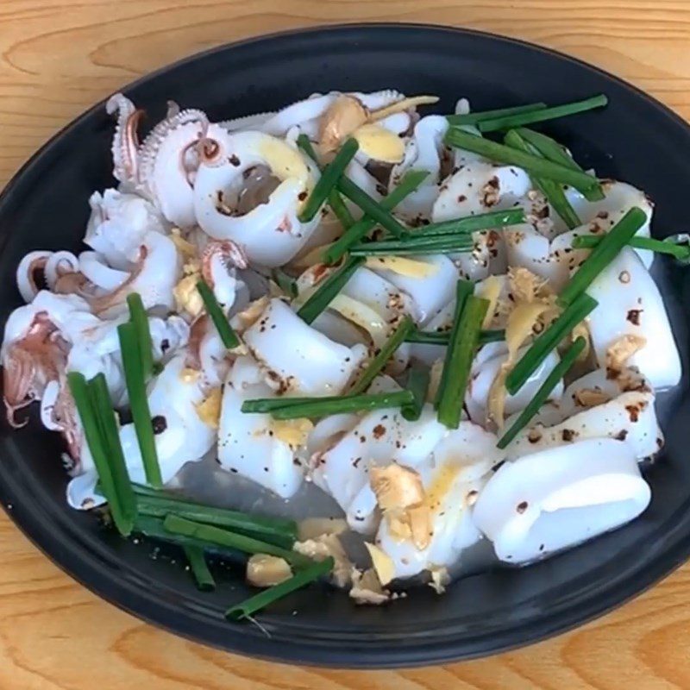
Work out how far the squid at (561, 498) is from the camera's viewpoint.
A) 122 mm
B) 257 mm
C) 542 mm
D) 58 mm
C)
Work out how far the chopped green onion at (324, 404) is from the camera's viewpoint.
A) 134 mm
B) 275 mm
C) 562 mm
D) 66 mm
C)
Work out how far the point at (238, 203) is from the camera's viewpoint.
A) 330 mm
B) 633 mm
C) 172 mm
B)
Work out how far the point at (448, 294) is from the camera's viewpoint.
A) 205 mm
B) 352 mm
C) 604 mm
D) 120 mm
C)
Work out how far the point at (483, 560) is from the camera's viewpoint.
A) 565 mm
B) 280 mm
A)
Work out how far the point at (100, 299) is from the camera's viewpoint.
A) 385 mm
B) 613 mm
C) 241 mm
B)
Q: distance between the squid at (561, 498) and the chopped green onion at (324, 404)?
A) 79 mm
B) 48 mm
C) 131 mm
A)
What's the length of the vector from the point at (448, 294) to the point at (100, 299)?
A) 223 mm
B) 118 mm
B)
